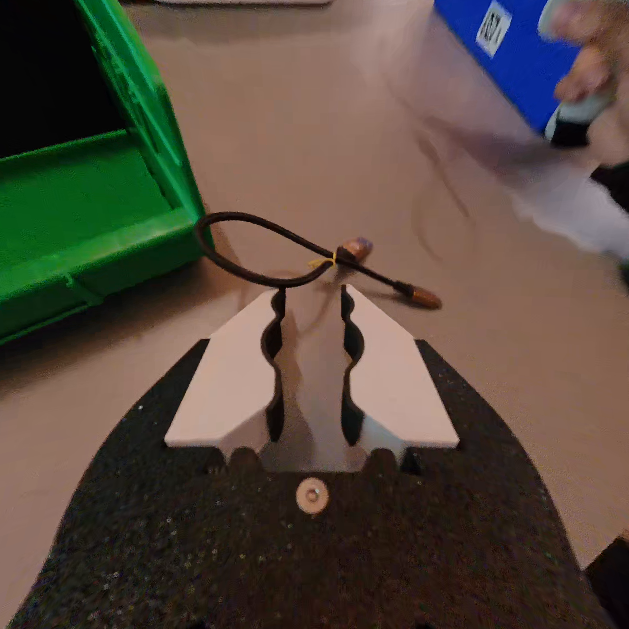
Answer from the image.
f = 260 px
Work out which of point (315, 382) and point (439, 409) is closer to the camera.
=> Point (439, 409)
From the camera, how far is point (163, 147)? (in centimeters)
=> About 12.0 cm
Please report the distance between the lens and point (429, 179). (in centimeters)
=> About 23.7 cm
